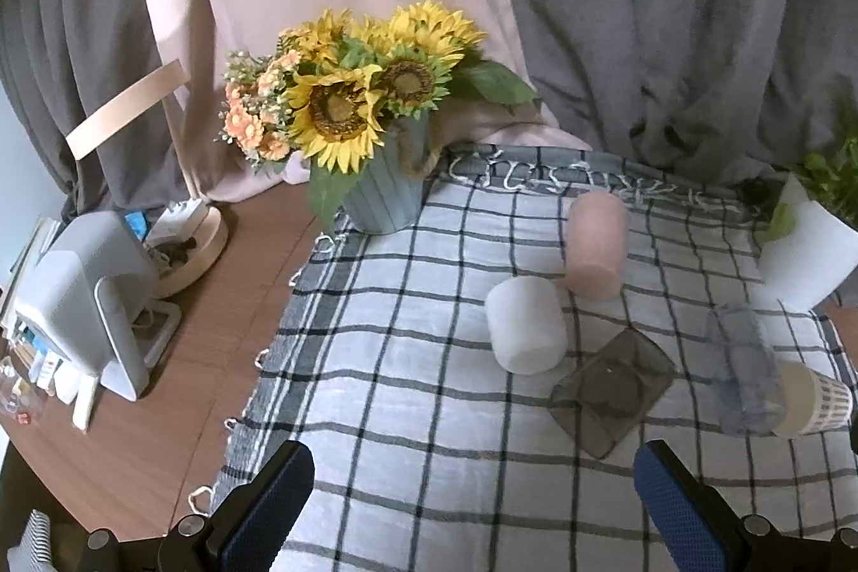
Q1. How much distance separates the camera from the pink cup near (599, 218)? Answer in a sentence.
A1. The camera is 378 millimeters from the pink cup near (599, 218).

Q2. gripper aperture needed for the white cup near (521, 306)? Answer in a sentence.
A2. It's about 62 millimeters across.

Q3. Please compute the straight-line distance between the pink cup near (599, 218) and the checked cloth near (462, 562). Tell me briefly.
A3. About 343 millimeters, straight-line.

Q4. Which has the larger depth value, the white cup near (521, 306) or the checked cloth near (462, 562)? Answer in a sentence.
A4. The farther one is the white cup.

